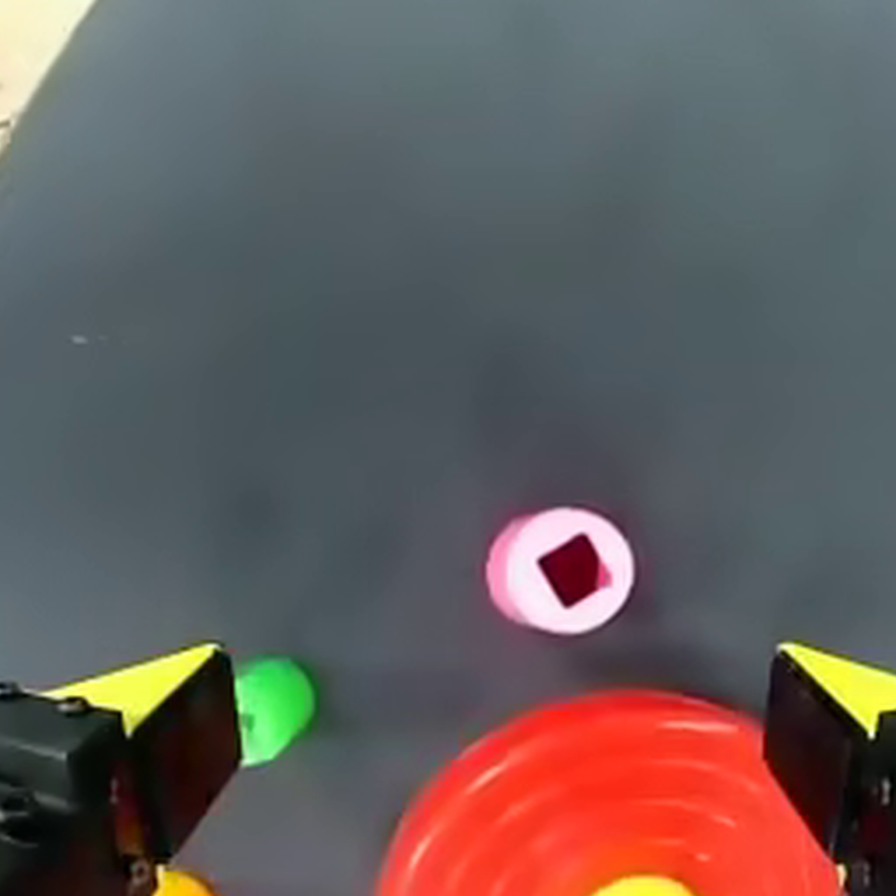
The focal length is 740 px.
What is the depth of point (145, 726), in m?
0.080
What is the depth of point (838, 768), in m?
0.076
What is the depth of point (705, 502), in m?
0.263
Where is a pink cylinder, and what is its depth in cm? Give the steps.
Position in the image: (558, 565)
Opposite edges: (560, 509), (560, 631)
Size in pixels = 631 − 509 = 122 px
Real size ≈ 3.4 cm
Distance from the camera = focal length × real size / size in pixels = 740 × 3.4 / 122 = 20.6 cm
